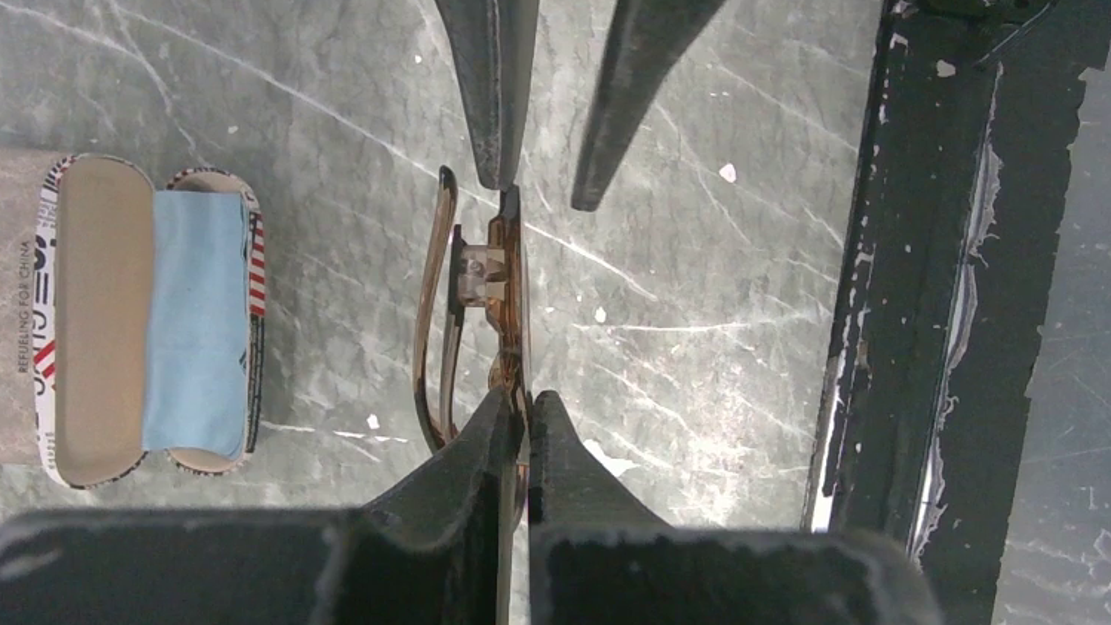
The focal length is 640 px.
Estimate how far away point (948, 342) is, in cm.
36.8
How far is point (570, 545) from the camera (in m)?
0.033
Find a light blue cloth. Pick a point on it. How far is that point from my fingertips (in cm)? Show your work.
Where the fingertips would meet: at (528, 398), depth ≈ 14.9 cm
Light blue cloth: at (200, 325), depth ≈ 33.9 cm
Forward = object depth - fingertip depth = 33.9 - 14.9 = 19.0 cm
Right of the fingertips ≈ -18.3 cm
Down from the fingertips ≈ -1.6 cm
Straight-line distance = √(forward² + right² + down²) = √(19.0² + (-18.3)² + (-1.6)²) = 26.4 cm
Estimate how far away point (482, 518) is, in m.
0.079
